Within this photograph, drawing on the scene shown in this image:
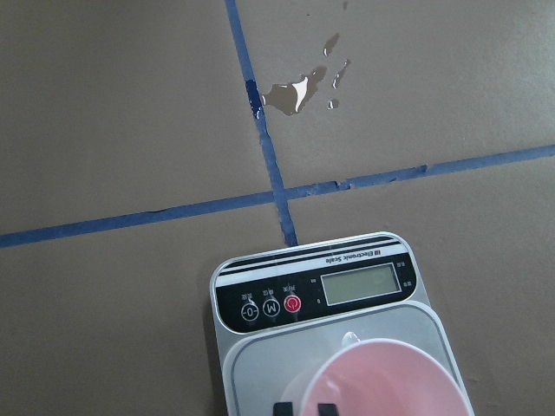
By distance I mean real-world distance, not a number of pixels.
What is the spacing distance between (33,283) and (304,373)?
0.198 meters

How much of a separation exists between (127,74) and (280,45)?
5.57 inches

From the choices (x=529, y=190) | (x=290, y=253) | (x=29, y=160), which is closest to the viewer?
(x=290, y=253)

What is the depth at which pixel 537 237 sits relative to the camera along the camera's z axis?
0.334 meters

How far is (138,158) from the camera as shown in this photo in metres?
0.326

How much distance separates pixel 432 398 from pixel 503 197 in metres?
0.207

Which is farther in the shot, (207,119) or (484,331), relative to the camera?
(207,119)

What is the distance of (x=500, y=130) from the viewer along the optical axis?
14.56 inches

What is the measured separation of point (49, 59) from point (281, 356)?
31.8 centimetres

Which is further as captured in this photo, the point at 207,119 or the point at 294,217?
the point at 207,119

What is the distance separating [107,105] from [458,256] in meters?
0.314

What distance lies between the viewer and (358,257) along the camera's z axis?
0.959 ft

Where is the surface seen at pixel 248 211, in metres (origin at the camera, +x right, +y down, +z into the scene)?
(-0.023, 0.001, 0.318)

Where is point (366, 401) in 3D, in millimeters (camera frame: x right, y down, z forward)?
(50, 108, 228)

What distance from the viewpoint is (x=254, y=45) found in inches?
14.89

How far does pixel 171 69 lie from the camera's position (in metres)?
0.359

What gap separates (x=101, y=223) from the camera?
0.303 m

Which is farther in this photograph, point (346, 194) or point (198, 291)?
point (346, 194)

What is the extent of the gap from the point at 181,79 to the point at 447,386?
308mm

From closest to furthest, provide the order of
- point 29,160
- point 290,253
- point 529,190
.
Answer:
point 290,253 < point 29,160 < point 529,190

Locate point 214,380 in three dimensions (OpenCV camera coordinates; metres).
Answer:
(-0.043, 0.114, 0.272)

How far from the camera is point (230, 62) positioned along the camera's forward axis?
36.8cm

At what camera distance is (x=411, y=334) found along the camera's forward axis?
27.8 centimetres
